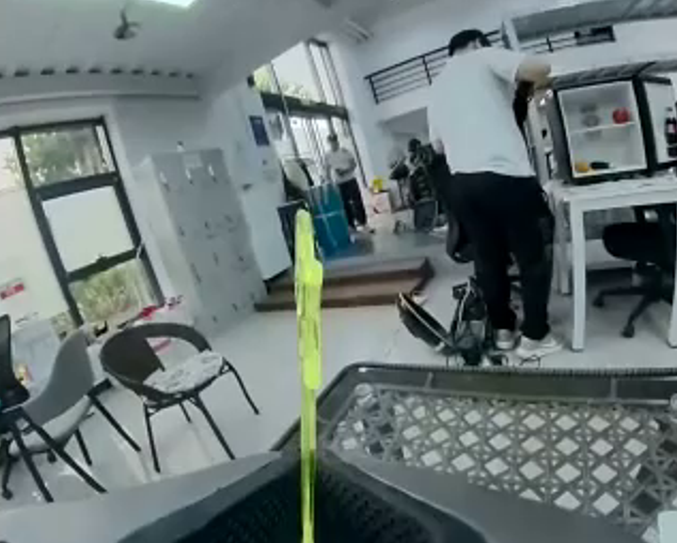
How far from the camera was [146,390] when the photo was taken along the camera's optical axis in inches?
42.87

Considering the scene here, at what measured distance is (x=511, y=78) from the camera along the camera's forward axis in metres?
1.183

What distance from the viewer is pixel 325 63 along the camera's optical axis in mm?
6224

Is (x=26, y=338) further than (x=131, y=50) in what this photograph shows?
No

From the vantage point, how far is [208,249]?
3028 millimetres

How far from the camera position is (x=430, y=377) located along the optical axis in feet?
1.712

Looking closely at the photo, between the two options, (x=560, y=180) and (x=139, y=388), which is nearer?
(x=139, y=388)

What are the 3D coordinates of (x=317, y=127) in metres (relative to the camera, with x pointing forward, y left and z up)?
(6.109, 0.394, 2.846)

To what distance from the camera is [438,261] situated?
3126 mm

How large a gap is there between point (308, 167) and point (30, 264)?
417.4cm

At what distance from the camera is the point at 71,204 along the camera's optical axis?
8.309ft

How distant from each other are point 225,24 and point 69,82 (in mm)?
1554

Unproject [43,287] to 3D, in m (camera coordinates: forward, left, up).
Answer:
(2.262, 2.663, -0.097)

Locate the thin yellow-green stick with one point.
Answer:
(310, 383)

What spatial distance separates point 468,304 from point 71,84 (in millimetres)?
3703

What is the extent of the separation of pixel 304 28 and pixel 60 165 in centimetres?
275.2

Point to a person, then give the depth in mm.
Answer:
[494, 195], 1364 mm

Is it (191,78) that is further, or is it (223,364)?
(191,78)

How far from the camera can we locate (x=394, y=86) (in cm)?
609.5
